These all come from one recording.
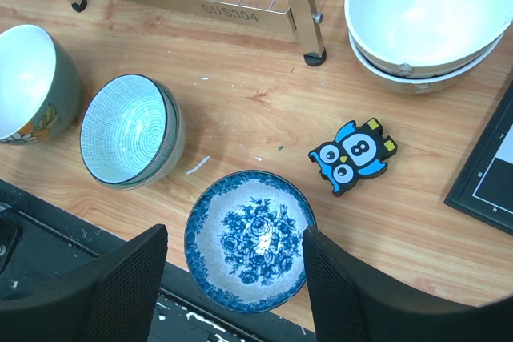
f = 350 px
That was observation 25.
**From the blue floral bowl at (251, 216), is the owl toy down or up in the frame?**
up

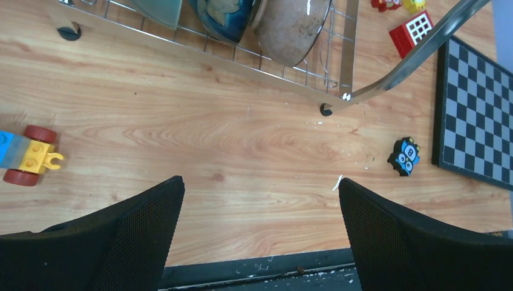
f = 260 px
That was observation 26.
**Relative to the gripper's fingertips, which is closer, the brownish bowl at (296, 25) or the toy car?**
brownish bowl

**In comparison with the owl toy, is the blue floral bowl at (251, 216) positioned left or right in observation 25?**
left

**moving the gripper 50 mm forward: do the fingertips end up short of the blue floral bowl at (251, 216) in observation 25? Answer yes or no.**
Yes.

